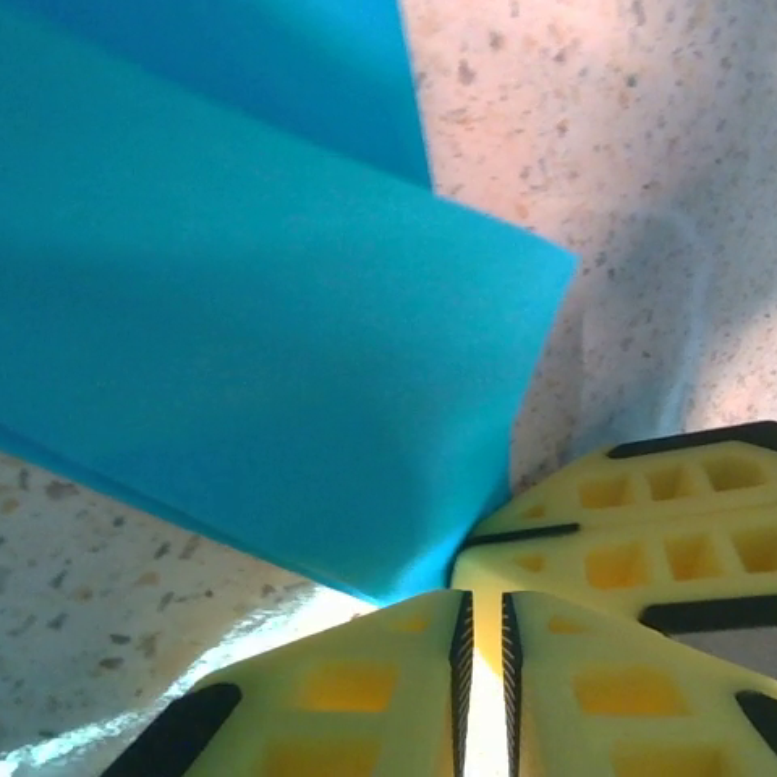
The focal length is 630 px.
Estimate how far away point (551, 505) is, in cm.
11.8
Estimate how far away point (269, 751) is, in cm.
5.5
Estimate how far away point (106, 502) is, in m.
0.066
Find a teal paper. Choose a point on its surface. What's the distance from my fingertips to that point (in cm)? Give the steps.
Where the fingertips would meet: pixel (487, 619), depth ≈ 9.3 cm
Teal paper: pixel (237, 327), depth ≈ 7.0 cm
Ahead = object depth - fingertip depth = 7.0 - 9.3 = -2.3 cm
Right of the fingertips ≈ -2.8 cm
Down from the fingertips ≈ -4.1 cm
Distance = √(ahead² + right² + down²) = √((-2.3)² + (-2.8)² + (-4.1)²) = 5.5 cm
